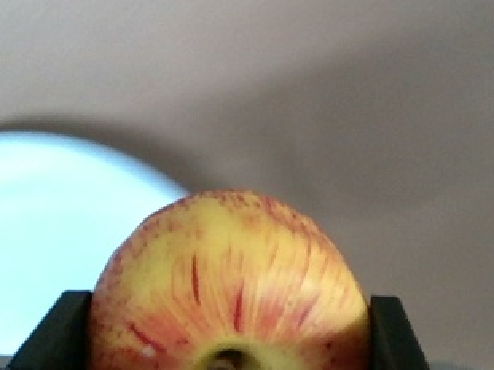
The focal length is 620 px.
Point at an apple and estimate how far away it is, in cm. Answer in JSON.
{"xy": [230, 324], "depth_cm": 12.7}
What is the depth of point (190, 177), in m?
0.28
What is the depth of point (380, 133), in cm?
28.4
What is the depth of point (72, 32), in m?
0.26
